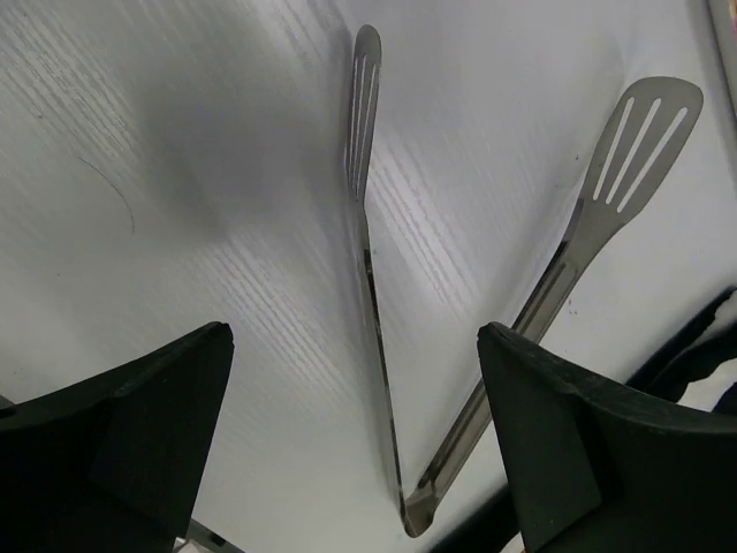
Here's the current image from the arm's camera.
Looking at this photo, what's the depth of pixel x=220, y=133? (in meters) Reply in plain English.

Pixel x=220, y=133 is at a depth of 0.161 m.

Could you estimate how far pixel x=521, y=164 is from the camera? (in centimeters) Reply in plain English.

The estimated depth of pixel x=521, y=164 from the camera is 19.9 cm.

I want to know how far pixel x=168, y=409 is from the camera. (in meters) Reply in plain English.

Relative to the camera, pixel x=168, y=409 sits at a depth of 0.105 m.

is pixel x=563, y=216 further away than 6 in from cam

yep

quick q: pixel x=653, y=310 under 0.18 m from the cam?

nope

